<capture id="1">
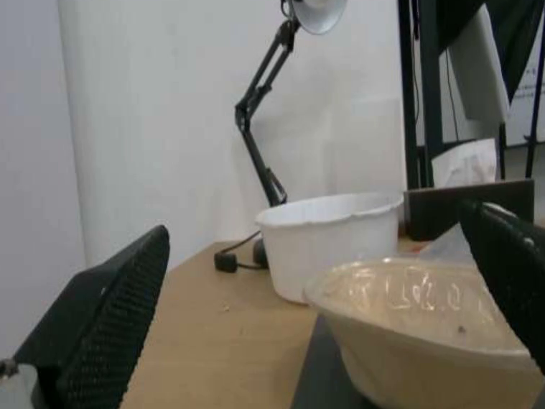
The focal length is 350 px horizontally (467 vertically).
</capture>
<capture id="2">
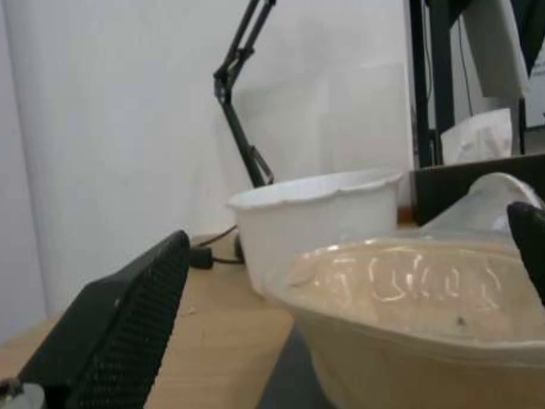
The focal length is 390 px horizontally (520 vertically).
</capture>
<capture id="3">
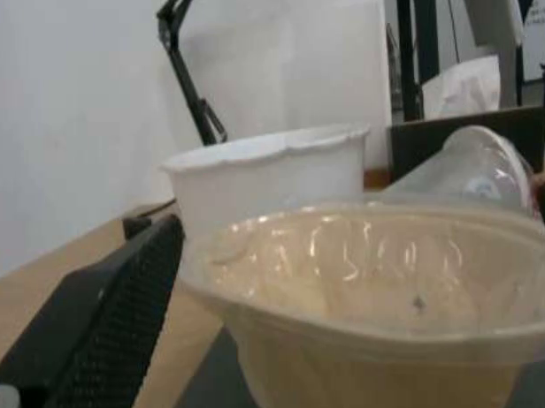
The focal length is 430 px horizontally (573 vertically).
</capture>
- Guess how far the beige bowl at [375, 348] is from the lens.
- The range from the camera to the beige bowl at [375, 348] is 13.5 cm.
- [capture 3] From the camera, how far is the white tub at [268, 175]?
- The white tub at [268, 175] is at a depth of 37.1 cm.
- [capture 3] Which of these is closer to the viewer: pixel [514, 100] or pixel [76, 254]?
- Out of pixel [514, 100] and pixel [76, 254], closest to the camera is pixel [76, 254].
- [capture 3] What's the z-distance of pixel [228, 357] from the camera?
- From the lens, pixel [228, 357] is about 29.5 cm away.
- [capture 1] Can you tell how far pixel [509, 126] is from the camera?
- The image puts pixel [509, 126] at a depth of 226.4 cm.
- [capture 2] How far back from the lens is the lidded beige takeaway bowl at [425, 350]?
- By my estimate, the lidded beige takeaway bowl at [425, 350] is 15.6 cm from the camera.
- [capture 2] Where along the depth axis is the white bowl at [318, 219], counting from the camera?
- The camera sees the white bowl at [318, 219] at a depth of 39.4 cm.
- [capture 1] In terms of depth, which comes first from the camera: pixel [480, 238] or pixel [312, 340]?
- Of pixel [480, 238] and pixel [312, 340], the camera is closer to pixel [480, 238].
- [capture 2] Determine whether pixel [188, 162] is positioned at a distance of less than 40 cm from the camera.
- no
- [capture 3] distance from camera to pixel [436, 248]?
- Along the camera's viewing axis, pixel [436, 248] is 23.7 cm out.
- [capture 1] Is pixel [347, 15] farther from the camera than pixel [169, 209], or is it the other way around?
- Of pixel [347, 15] and pixel [169, 209], the one sitting further away is pixel [169, 209].
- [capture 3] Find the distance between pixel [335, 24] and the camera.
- By my estimate, pixel [335, 24] is 68.3 cm from the camera.
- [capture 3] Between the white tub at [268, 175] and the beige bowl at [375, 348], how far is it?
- The segment joining the beige bowl at [375, 348] and the white tub at [268, 175] has a length of 24.4 cm.
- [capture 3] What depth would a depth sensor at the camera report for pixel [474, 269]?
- From the lens, pixel [474, 269] is about 21.3 cm away.
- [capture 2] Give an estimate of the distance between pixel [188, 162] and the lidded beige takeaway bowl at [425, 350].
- Pixel [188, 162] and the lidded beige takeaway bowl at [425, 350] sit about 77.1 cm from each other.
